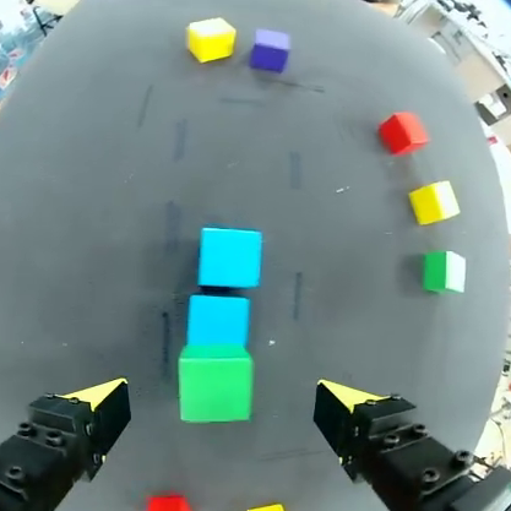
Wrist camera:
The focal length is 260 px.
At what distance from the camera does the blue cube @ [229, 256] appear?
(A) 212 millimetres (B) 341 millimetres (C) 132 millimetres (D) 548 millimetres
C
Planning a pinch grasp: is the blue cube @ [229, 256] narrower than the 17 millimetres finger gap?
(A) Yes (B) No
B
